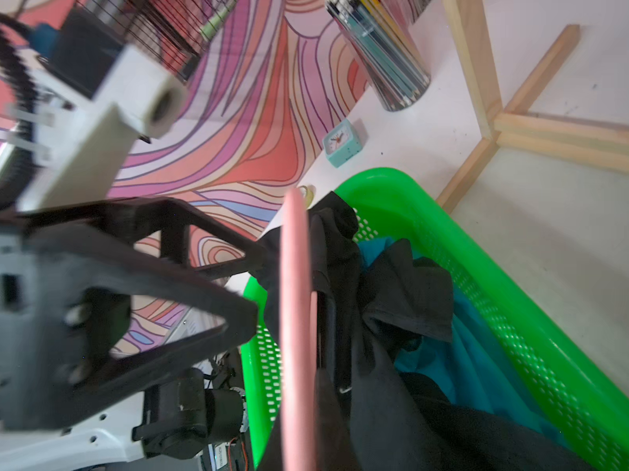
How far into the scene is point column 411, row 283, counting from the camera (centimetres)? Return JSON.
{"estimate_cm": 20.1}
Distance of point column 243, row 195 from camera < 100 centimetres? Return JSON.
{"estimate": true}
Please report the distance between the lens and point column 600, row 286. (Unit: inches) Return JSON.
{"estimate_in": 8.8}
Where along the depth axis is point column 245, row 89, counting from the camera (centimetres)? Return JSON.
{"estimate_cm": 48.8}
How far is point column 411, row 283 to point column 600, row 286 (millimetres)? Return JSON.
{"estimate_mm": 169}
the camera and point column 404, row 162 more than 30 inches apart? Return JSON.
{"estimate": false}
